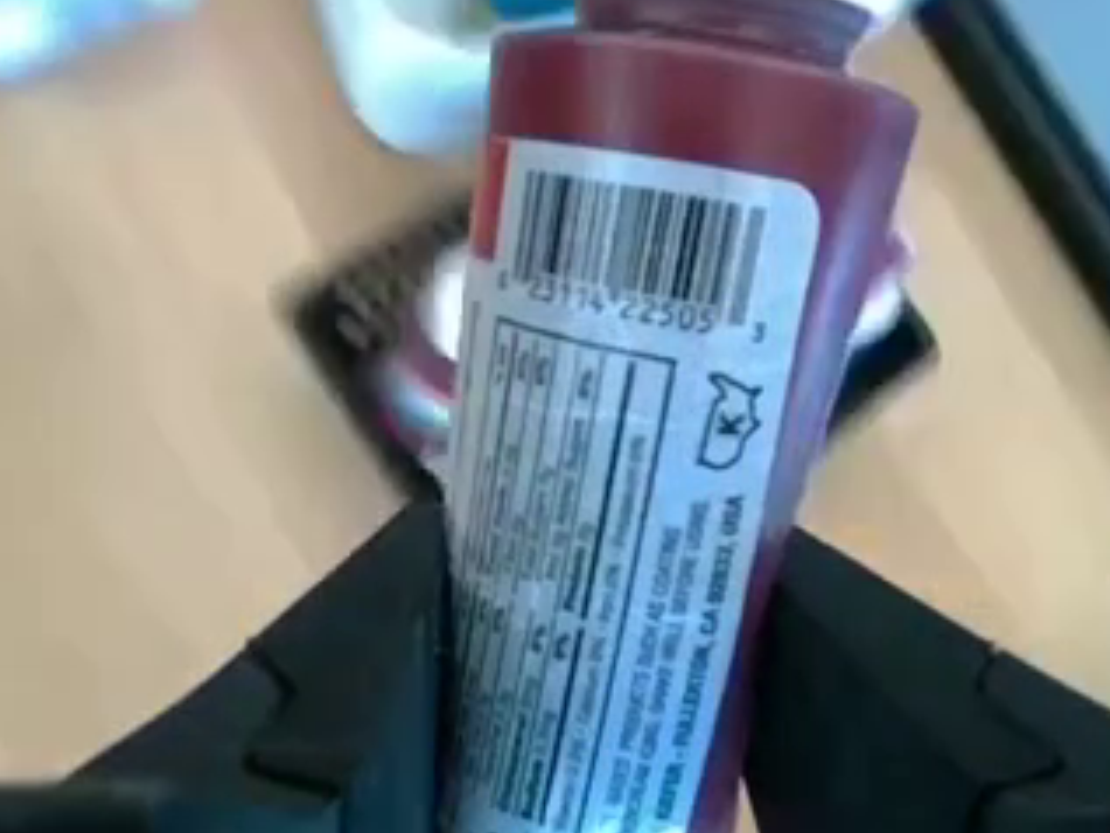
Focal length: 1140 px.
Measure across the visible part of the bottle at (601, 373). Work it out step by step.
Actual span ≈ 2.8 cm
Endpoints: (465, 355), (833, 405)
Span in pixels = √((833 − 465)² + (405 − 355)²) = 371 px
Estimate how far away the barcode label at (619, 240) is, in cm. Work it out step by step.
Actual span ≈ 1.7 cm
Endpoints: (521, 222), (755, 267)
Span in pixels = √((755 − 521)² + (267 − 222)²) = 238 px
Distance from the camera = focal length × actual span ÷ span in pixels = 1140 × 1.7 ÷ 238 = 8.1 cm
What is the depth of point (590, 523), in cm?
8.4
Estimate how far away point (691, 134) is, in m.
0.077
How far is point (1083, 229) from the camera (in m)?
0.403
